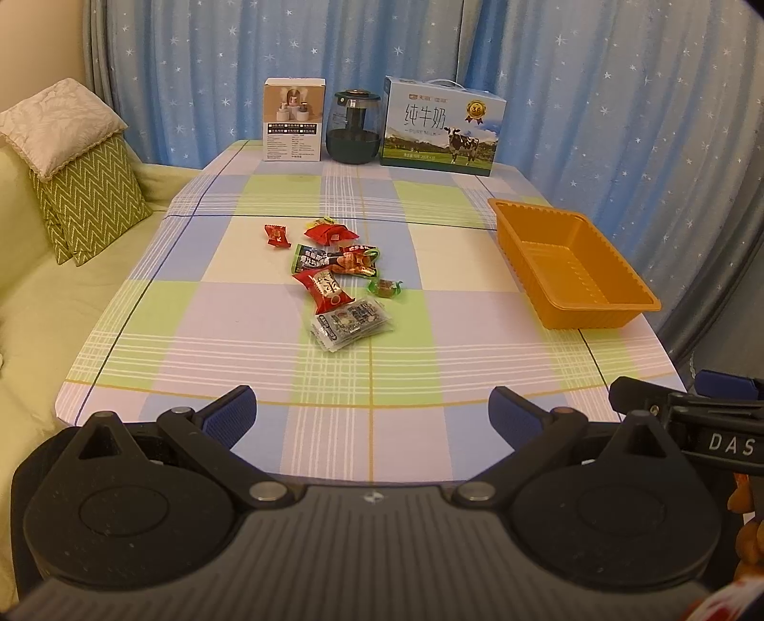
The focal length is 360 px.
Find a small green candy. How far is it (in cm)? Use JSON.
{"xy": [385, 288], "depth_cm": 44.1}
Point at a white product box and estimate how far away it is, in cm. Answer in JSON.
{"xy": [294, 119], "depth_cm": 69.9}
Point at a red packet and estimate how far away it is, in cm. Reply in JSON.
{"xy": [323, 289], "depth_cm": 40.4}
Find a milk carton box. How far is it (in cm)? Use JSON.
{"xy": [442, 128], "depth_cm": 73.6}
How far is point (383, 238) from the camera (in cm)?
54.9
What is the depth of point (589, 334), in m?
0.43
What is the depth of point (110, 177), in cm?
95.3
